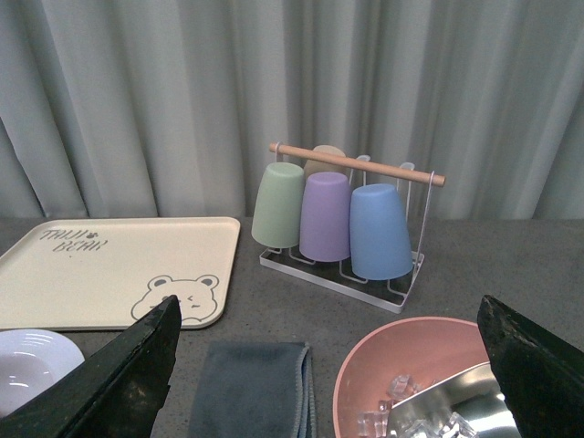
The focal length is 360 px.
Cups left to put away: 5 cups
Operator: am i right that the wooden handle near (356,164) is further from camera than the spot at (439,325)
Answer in JSON.
Robot: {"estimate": true}
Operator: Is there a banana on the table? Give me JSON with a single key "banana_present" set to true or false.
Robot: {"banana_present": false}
Operator: How much distance separates the camera from the spot at (201,398)? [meters] Roughly is fine. Answer in JSON.
Robot: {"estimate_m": 0.38}
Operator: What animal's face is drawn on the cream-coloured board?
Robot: a bear
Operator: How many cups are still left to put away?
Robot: 5 cups
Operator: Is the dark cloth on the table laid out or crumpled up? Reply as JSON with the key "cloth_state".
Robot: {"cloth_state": "laid out"}
